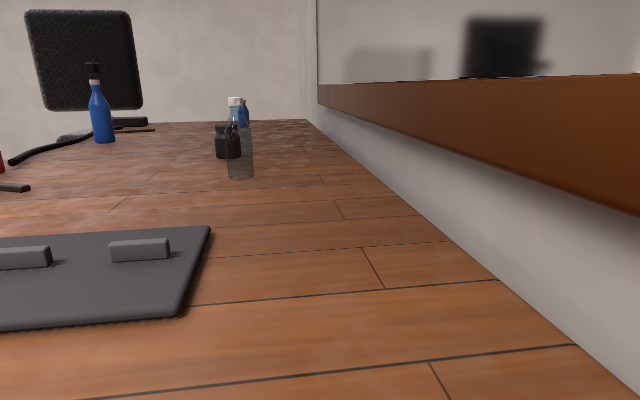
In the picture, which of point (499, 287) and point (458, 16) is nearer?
point (499, 287)

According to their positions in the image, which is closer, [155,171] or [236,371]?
[236,371]

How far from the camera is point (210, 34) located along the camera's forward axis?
479.6 cm

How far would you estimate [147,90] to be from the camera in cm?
488.7

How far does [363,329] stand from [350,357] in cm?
3.5

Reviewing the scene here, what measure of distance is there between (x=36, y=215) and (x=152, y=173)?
0.29 metres

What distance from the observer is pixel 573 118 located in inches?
12.81

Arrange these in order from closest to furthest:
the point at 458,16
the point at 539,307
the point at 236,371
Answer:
the point at 236,371 < the point at 539,307 < the point at 458,16

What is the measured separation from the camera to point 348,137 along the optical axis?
143.6cm

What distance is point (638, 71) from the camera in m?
0.27

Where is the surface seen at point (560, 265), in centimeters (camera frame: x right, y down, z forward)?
(26.1, 7.1, 40.2)

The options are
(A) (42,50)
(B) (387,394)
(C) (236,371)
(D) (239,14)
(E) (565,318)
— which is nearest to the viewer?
(B) (387,394)

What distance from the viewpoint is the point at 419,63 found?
0.64 meters

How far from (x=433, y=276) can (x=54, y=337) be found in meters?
0.35

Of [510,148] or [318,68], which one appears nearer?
[510,148]

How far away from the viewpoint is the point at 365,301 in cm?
34.4

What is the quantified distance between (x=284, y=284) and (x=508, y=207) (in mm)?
313

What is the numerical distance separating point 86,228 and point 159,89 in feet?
16.25

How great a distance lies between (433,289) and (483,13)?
33.4 cm

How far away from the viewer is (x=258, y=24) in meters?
4.84

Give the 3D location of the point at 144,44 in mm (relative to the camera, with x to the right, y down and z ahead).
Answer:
(-2237, -1982, 4726)

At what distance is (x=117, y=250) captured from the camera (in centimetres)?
39.1

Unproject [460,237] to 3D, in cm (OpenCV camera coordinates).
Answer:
(23.3, 6.2, 61.5)
